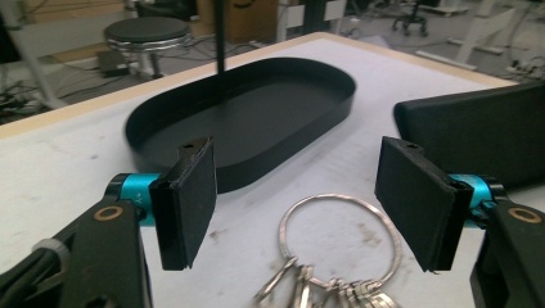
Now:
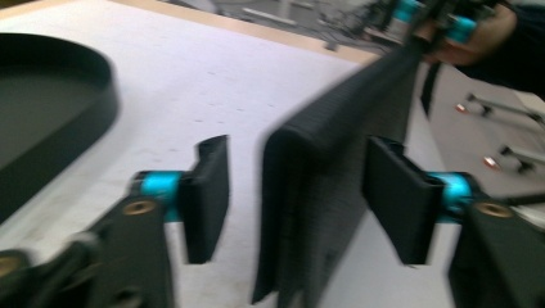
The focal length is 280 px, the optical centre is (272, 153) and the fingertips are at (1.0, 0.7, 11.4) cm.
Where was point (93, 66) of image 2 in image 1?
[341, 82]
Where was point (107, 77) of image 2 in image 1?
[352, 90]
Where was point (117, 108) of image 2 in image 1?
[352, 108]
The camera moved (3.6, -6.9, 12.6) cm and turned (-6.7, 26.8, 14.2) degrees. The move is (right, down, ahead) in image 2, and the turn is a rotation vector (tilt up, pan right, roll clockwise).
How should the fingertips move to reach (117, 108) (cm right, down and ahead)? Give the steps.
Match in image 1: (352, 108)
Lens distortion: small
With the camera's turn undone = (352, 108) rotated by (6.7, -26.8, -14.2) degrees = (202, 72)
Parallax in x = 202 - 117 = 85 px
Pixels from centre = 202 - 272 = -70 px
Depth = (focal length * move right - pixels from centre * move ahead) / parallax = (280 * 3.6 - (-70) * 12.6) / 85 = (1008 - (-882)) / 85 = 1890 / 85 = 22.2 cm
Right of the camera = (x - centre x) * depth / focal length = (117 - 272) * 22.2 / 280 = -12.3 cm
Down from the camera = (y - centre y) * depth / focal length = (108 - 153) * 22.2 / 280 = -3.6 cm
Offset = (right, down, depth) - fingertips = (-12.3, -3.6, 22.2) - (1.0, 0.7, 11.4) = (-13.3, -4.3, 10.8) cm
If I closed now, would that point be between the fingertips? no
